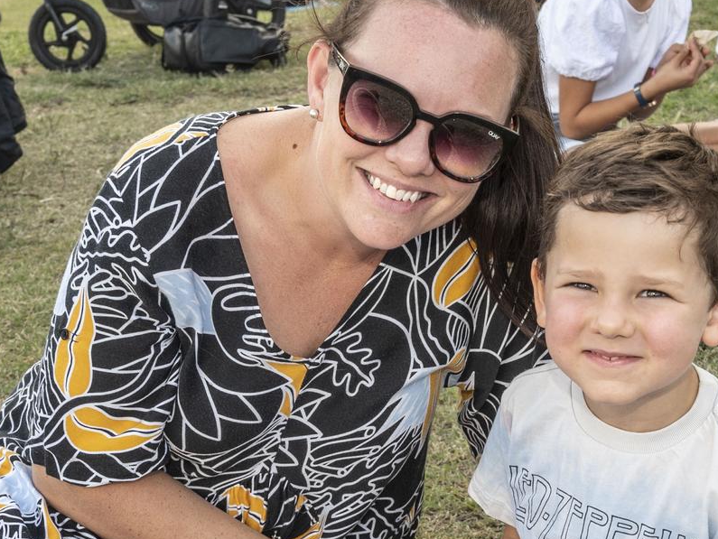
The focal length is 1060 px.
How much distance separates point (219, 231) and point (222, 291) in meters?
0.10

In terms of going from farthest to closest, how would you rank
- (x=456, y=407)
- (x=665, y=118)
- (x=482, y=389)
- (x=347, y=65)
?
(x=665, y=118)
(x=456, y=407)
(x=482, y=389)
(x=347, y=65)

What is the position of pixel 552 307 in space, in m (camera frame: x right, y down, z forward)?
(0.28, 0.06, 1.55)

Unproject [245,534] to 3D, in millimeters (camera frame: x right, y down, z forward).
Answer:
(-198, 460, 1838)

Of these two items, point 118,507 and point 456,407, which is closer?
point 118,507

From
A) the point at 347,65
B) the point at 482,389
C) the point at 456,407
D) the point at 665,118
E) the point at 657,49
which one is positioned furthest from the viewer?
the point at 665,118

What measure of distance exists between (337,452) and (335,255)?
1.16ft

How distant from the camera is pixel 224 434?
1799 mm

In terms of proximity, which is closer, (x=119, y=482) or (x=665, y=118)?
(x=119, y=482)

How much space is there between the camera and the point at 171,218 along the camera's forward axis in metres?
1.71

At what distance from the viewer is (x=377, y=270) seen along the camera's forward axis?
1823 mm

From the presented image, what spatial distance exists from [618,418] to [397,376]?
0.41m

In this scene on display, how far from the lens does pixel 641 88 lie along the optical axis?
3.95 metres

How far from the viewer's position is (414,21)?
160 cm

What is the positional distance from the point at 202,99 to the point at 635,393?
229 inches

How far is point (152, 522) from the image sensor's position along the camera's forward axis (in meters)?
1.80

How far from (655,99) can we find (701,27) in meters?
4.57

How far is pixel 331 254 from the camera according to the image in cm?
181

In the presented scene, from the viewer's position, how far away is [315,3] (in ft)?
6.49

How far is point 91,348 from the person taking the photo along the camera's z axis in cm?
171

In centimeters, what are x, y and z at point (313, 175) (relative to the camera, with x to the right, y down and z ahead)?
(-7, -15, 176)

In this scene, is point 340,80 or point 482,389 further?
point 482,389

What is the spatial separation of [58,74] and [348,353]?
649 cm
